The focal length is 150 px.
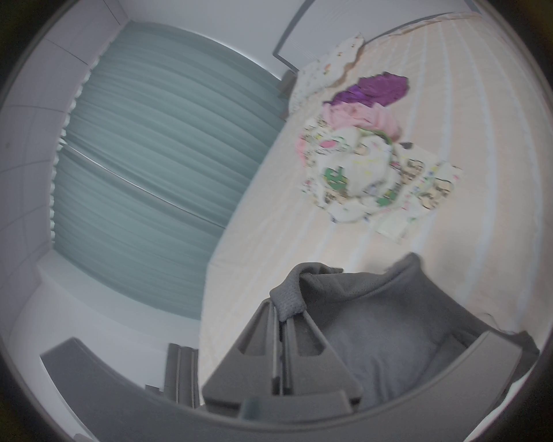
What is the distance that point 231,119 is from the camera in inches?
49.08

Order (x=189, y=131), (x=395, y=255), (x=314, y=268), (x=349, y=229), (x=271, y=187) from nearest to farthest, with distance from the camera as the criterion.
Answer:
(x=314, y=268), (x=395, y=255), (x=349, y=229), (x=271, y=187), (x=189, y=131)

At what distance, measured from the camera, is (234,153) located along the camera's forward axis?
1374 millimetres

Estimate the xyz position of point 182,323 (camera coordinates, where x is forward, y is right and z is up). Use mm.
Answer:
(1777, -1450, -1576)

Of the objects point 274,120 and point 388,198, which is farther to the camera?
point 274,120

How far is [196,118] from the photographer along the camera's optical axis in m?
1.13

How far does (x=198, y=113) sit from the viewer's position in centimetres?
112.1

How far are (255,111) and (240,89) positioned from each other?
0.908 feet

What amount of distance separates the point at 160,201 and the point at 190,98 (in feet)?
3.47

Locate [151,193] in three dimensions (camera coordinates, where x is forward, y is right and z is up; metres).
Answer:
(1.222, -1.260, 0.283)

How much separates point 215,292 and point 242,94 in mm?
1710

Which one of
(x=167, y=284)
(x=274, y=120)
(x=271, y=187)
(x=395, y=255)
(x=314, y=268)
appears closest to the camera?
(x=314, y=268)

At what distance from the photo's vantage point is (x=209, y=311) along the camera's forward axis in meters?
0.72

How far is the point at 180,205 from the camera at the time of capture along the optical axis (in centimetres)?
136.4

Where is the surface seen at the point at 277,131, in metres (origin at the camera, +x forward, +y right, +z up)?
(1.435, 0.009, 0.950)

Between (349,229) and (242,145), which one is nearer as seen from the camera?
(349,229)

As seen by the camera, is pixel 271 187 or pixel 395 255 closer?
pixel 395 255

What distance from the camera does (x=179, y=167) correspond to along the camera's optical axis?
124.7cm

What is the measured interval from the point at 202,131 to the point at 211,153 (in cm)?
23.4

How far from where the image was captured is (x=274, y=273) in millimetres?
378

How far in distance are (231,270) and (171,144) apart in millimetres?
1329

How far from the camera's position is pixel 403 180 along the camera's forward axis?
0.18 m

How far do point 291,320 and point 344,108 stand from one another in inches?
17.86
